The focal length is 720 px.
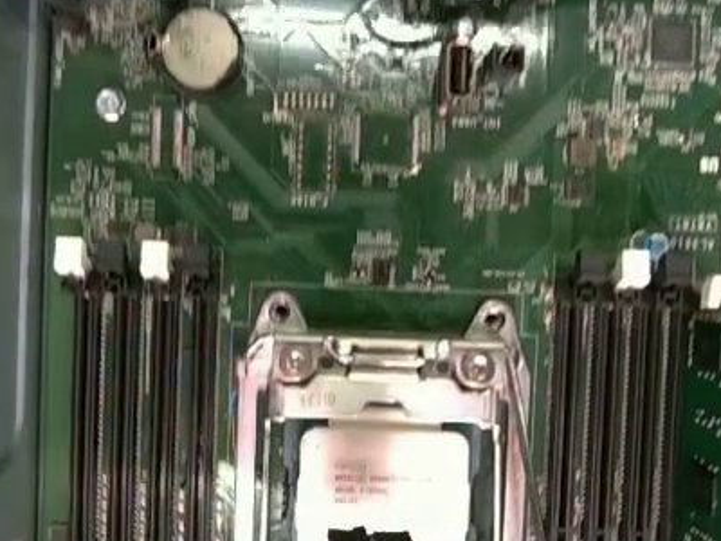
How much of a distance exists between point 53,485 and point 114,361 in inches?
1.46

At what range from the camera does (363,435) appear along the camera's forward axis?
0.179m

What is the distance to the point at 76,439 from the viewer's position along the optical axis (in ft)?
0.595

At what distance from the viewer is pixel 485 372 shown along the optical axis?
0.183 m

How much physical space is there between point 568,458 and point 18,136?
162 mm

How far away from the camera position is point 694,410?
0.587ft

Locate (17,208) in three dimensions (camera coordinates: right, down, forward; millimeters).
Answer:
(-86, -15, 173)

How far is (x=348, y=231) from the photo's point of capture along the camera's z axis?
0.187 metres

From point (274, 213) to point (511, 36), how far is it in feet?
0.253

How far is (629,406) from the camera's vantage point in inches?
7.35

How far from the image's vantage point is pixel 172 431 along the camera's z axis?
183 millimetres

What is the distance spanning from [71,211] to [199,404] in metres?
0.061

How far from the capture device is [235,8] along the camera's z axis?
0.608 feet

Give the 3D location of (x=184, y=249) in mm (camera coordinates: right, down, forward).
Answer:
(-42, -5, 168)

